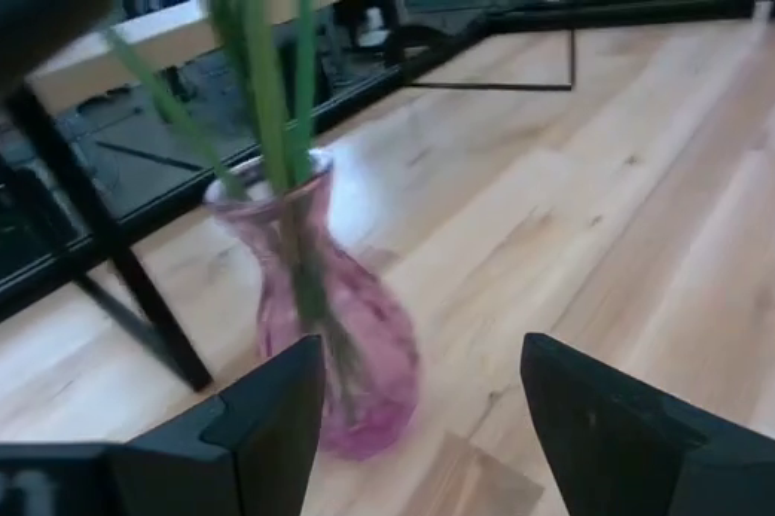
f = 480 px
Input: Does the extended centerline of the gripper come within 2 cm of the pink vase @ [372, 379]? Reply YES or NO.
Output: NO
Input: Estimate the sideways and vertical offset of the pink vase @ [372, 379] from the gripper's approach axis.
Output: 0.014 m to the left; 0.031 m down
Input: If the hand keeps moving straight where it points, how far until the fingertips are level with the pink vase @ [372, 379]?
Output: 0.038 m
